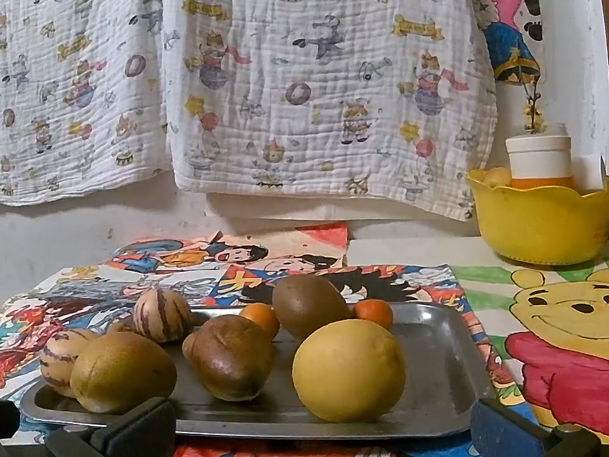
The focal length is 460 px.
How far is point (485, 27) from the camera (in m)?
0.552
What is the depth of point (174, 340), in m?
0.382
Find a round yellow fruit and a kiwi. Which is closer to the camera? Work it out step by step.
Round yellow fruit: pixel (349, 367), depth ≈ 22.4 cm
Kiwi: pixel (305, 304), depth ≈ 33.8 cm
Depths: 22.4 < 33.8
Closer: round yellow fruit
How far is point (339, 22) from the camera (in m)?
0.565
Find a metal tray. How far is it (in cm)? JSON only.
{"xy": [445, 365], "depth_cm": 30.4}
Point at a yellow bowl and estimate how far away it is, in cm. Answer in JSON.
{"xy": [543, 224], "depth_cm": 45.9}
